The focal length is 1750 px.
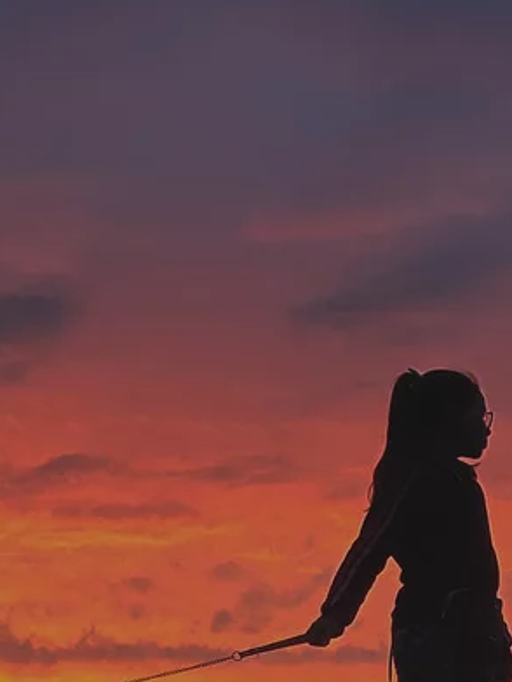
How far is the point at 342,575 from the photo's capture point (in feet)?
33.1

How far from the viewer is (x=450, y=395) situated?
10218 mm

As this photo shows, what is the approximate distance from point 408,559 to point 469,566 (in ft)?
1.15

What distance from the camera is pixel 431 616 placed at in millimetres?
9982

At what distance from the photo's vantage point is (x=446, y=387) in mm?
10227

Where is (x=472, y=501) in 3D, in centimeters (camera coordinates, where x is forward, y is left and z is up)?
(1005, -125, -93)

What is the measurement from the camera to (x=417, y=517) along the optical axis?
32.9 ft

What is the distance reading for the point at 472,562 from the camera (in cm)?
1000

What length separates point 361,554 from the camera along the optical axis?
10.1 meters

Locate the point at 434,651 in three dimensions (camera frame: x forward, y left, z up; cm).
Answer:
(998, -102, -178)

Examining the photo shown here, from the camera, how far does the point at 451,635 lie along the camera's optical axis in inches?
394

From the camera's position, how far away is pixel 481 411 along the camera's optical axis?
10322 mm

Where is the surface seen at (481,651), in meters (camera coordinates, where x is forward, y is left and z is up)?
(10.06, -1.30, -1.80)
